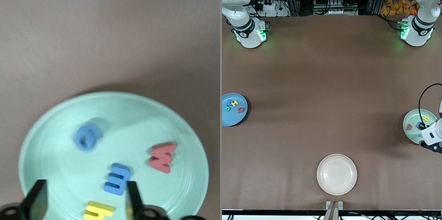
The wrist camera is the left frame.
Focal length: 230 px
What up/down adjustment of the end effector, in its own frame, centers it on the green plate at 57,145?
Around 1.6 cm up, I think.

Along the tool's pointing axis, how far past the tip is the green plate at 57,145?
Close to 9.7 cm.

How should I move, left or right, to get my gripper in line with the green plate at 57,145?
Going by the photo, left.

